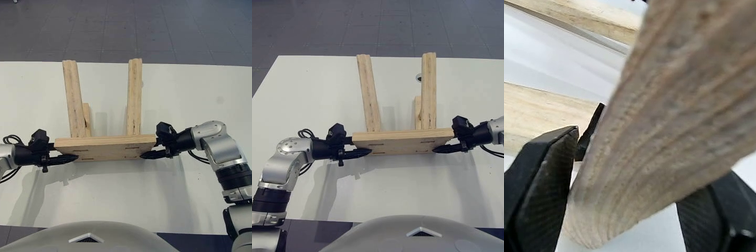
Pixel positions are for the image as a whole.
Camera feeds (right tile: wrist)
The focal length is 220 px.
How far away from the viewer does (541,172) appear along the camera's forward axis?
0.063m

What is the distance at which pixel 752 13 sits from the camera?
0.242 feet

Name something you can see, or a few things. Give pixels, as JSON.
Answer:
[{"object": "seat board", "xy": [712, 82]}]

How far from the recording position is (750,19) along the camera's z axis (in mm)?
75

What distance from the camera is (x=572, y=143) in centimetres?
9.1
